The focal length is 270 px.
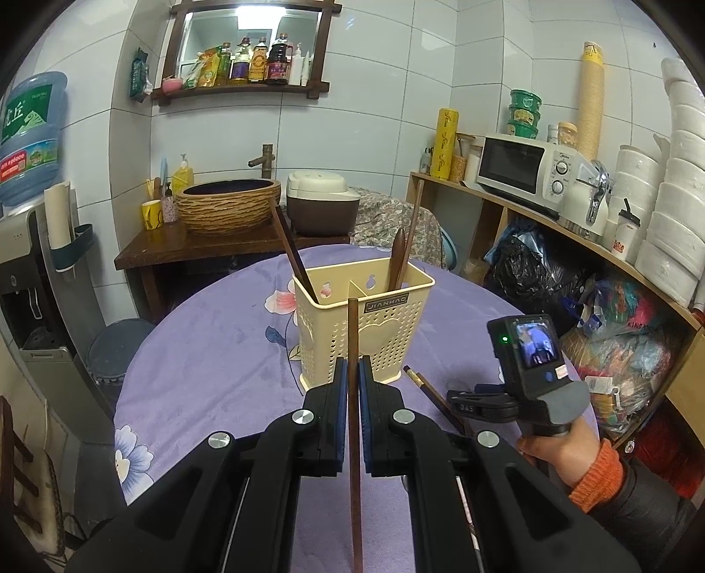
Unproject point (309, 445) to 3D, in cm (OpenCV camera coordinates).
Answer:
(-1.2, 4.2, 6.7)

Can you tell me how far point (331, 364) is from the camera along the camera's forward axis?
27.7cm

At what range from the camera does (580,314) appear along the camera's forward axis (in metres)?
0.60

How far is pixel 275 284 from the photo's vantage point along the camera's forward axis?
53.7 cm

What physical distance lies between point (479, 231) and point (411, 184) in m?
0.45

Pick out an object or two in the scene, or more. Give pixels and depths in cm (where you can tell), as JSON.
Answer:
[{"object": "brown chopstick", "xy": [353, 396]}, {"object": "microwave", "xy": [524, 167], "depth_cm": 78.5}, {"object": "sink counter", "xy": [211, 238], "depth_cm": 75.8}, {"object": "cream utensil holder", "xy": [365, 331], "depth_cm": 27.0}]

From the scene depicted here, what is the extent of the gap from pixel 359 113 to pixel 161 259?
1.05 metres

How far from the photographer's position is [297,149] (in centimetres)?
106.9

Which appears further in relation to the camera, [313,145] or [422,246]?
[313,145]

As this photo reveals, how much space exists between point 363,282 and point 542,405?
0.24 metres

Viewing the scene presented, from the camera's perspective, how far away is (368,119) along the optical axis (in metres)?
1.09

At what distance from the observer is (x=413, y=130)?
3.917ft

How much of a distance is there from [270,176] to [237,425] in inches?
40.34

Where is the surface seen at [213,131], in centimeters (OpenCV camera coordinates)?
(-59.7, -70.1, 88.0)

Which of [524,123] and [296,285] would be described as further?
[524,123]

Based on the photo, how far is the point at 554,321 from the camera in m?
0.70

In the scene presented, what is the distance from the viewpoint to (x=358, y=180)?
1.25 meters

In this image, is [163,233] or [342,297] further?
[163,233]
